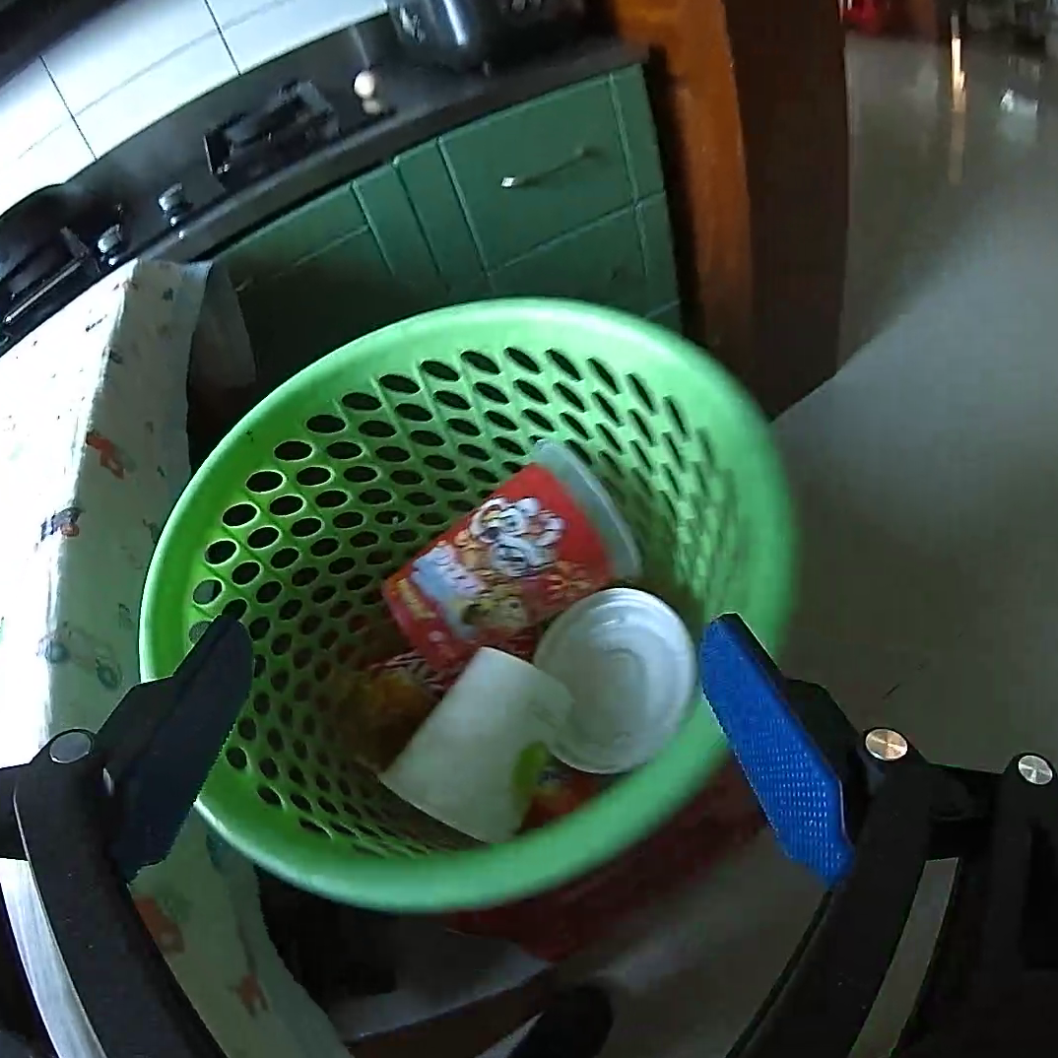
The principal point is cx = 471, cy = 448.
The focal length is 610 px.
Q: With the camera at the origin and axes x right, y down, z forward, what are the coordinates of the white lid in millimeters?
A: [72, 108, 278]
